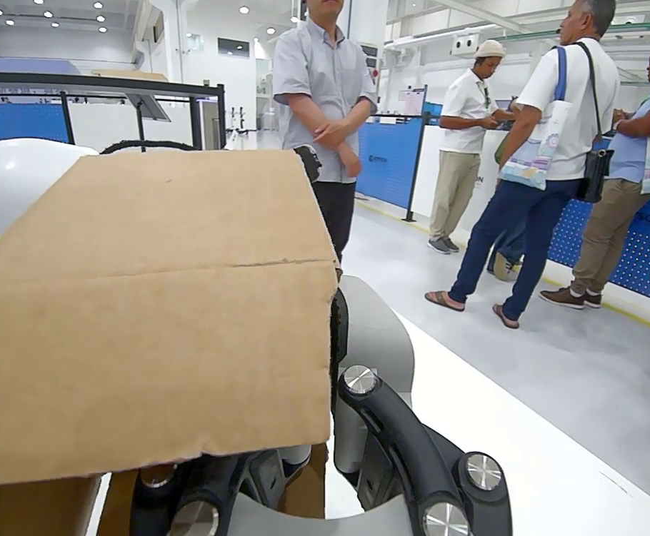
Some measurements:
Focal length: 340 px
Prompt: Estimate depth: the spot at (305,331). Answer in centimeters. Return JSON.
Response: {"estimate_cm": 6.6}

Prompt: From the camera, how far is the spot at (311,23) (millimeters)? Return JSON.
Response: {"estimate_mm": 1317}

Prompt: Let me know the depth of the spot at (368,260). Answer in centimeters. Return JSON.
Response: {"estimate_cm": 277.8}

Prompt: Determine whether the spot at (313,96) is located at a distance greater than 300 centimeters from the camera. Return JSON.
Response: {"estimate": false}

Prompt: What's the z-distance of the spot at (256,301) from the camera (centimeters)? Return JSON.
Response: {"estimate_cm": 7.0}

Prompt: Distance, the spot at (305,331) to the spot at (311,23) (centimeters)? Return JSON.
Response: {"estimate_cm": 154.8}

